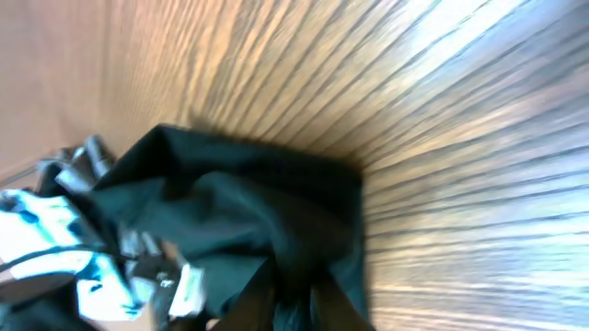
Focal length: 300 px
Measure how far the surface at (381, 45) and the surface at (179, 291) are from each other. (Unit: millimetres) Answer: 229
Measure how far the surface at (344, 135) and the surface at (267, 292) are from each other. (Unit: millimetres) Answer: 94
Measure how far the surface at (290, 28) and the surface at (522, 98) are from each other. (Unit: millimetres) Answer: 97
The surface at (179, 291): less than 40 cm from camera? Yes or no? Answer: Yes.
